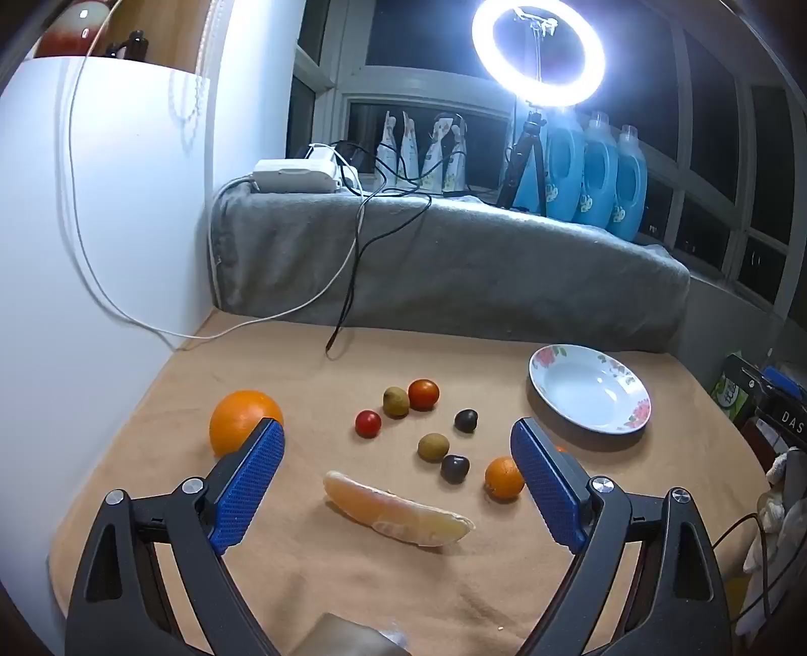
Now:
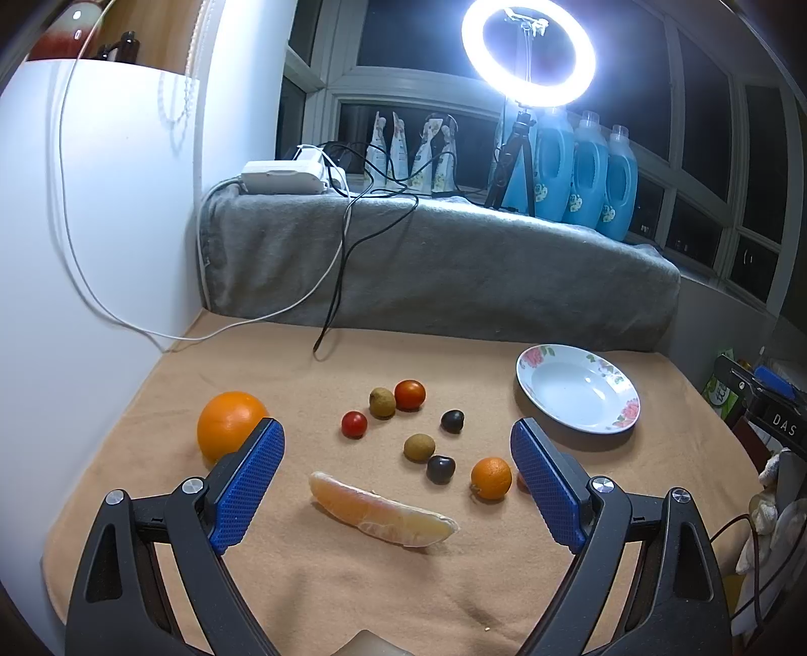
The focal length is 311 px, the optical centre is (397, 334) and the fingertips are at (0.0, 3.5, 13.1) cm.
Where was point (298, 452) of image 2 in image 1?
[312, 452]
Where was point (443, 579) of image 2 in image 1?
[458, 579]
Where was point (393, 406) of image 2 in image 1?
[406, 406]
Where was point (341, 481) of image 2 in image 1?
[357, 480]
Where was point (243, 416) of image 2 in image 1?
[257, 415]
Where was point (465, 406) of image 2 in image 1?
[479, 406]
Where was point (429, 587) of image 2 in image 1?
[444, 587]
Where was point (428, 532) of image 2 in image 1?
[444, 531]
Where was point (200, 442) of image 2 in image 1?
[213, 441]
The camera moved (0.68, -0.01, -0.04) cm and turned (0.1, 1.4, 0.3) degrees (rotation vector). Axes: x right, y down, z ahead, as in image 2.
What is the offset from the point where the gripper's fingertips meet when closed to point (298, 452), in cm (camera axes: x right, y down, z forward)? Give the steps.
In image 1: (312, 452)
Lens distortion: small
Corrected for the turn = (312, 452) rotated by (-0.1, -1.4, -0.3) degrees = (304, 454)
Disparity in x = 304 − 298 = 6 px, too small to triangulate
Depth by eye ≈ 26.0 cm
Right of the camera ≈ -9.1 cm
Down from the camera ≈ 10.7 cm
From the fingertips = (right, down, depth) − fingertips = (-9.1, 10.7, 26.0) − (0.0, 3.5, 13.1) = (-9.1, 7.2, 12.9) cm
Between the fingers? no
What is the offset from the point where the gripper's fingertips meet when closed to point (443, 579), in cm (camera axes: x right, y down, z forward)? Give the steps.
In image 1: (458, 579)
Lens distortion: too large to triangulate
Depth by eye ≈ 16.6 cm
Right of the camera ≈ 3.2 cm
Down from the camera ≈ 17.1 cm
From the fingertips = (right, down, depth) − fingertips = (3.2, 17.1, 16.6) − (0.0, 3.5, 13.1) = (3.2, 13.6, 3.5) cm
Between the fingers? no
